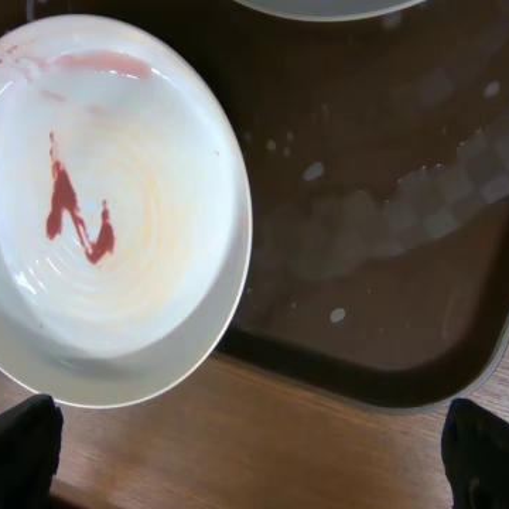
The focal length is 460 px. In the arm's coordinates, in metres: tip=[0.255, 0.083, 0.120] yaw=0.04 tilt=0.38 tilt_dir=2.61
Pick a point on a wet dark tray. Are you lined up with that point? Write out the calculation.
Wet dark tray: pixel (412, 113)
Going straight down, the gripper lands at: (339, 269)
Offset right in the picture ≈ 0.028 m
Offset up in the picture ≈ 0.069 m
Picture right, in the arm's axes = (cos(yaw), sin(yaw)) = (cos(0.04), sin(0.04)) = (0.999, 0.040)
Picture up, in the arm's axes = (-sin(yaw), cos(yaw)) = (-0.040, 0.999)
Move = offset right * picture right + offset up * picture up = 0.028 * (0.999, 0.040) + 0.069 * (-0.040, 0.999) = (0.025, 0.070) m
Target = tip + move = (0.255, 0.083) + (0.025, 0.070) = (0.280, 0.153) m
Distance to move = sqrt(0.025^2 + 0.070^2) = 0.074 m
Lined up (within 0.02 m)? 0.074 >= 0.02, so no
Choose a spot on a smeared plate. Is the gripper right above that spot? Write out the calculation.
Smeared plate: pixel (88, 191)
Going straight down, the gripper lands at: (339, 269)
Offset right in the picture ≈ -0.129 m
Offset up in the picture ≈ 0.032 m
Picture right, in the arm's axes = (cos(yaw), sin(yaw)) = (cos(0.04), sin(0.04)) = (0.999, 0.040)
Picture up, in the arm's axes = (-sin(yaw), cos(yaw)) = (-0.040, 0.999)
Move = offset right * picture right + offset up * picture up = -0.129 * (0.999, 0.040) + 0.032 * (-0.040, 0.999) = (-0.130, 0.027) m
Target = tip + move = (0.255, 0.083) + (-0.130, 0.027) = (0.125, 0.110) m
Distance to move = sqrt((-0.130)^2 + 0.027^2) = 0.133 m
Lined up (within 0.02 m)? 0.133 >= 0.02, so no
